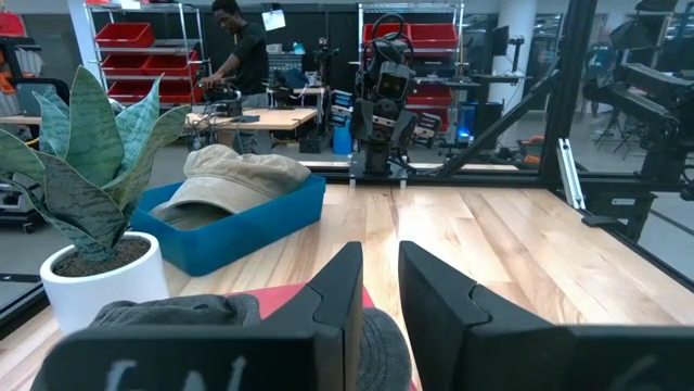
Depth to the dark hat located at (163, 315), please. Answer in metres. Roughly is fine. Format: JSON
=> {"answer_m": 0.21}
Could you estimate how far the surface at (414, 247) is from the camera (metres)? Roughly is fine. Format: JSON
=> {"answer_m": 0.10}
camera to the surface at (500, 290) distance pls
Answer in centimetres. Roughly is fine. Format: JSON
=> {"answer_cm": 41}
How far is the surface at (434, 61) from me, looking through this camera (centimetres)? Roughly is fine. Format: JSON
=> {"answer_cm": 389}
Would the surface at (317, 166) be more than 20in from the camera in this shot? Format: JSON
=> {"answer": true}
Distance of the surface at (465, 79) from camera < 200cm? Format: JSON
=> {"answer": false}
